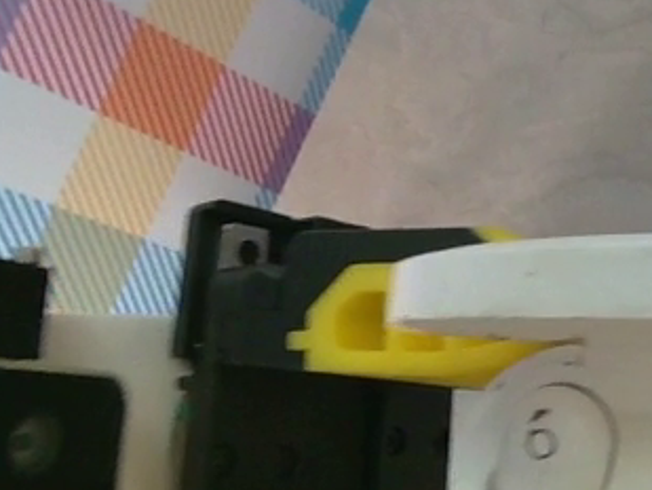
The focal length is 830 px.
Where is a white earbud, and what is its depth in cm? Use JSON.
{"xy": [555, 457], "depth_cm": 11.6}
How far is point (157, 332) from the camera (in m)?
0.171
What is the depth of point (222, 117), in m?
0.770
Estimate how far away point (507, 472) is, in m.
0.120
